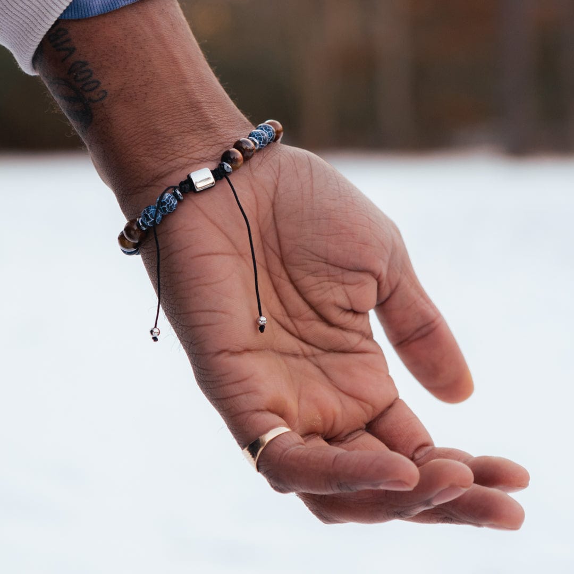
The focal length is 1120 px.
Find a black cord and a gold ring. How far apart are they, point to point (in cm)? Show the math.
Black cord: pixel (252, 250), depth ≈ 45.6 cm
Gold ring: pixel (262, 444), depth ≈ 41.2 cm
Difference across the image ≈ 7.3 cm
Depth difference = 45.6 − 41.2 = 4.4 cm
Distance = √(difference across the image² + depth difference²) = √(7.3² + 4.4²) = 8.5 cm
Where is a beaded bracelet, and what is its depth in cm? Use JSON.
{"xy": [196, 186], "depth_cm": 45.9}
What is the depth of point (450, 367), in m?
0.50
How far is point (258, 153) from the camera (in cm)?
48.8
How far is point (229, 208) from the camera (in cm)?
46.5
